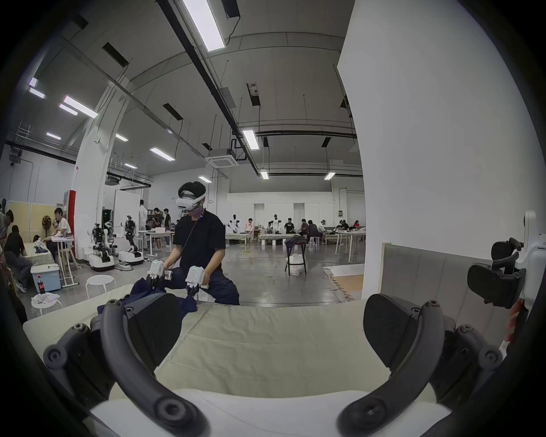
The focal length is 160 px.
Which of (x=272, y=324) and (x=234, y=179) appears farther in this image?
(x=234, y=179)

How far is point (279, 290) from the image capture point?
2328 mm

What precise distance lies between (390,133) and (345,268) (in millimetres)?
2996

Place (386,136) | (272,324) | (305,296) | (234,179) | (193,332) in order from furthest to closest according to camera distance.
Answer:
(234,179) > (305,296) > (386,136) > (272,324) > (193,332)

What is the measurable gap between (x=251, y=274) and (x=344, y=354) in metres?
2.835

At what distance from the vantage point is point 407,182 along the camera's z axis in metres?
0.781

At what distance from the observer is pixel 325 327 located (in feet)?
2.117

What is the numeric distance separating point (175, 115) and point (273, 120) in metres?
3.887

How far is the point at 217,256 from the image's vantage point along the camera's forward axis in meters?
1.225

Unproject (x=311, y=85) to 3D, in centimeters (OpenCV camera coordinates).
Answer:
(121.0, -423.7, 388.4)

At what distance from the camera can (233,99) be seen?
175.64 inches

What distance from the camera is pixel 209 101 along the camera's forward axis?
4.387 metres

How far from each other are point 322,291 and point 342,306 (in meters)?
1.460

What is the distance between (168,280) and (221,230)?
61.0cm

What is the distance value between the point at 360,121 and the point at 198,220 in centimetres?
180.8

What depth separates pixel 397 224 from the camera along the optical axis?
2.987 feet

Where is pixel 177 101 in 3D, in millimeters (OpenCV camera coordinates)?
(-3390, -4133, 4038)

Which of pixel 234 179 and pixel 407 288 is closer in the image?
pixel 407 288

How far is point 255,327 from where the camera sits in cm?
67.8

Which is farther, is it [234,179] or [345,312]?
[234,179]

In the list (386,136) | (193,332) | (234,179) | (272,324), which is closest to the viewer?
(193,332)

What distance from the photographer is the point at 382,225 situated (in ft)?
3.644

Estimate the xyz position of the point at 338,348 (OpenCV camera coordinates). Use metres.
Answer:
(0.263, 0.523, 0.483)
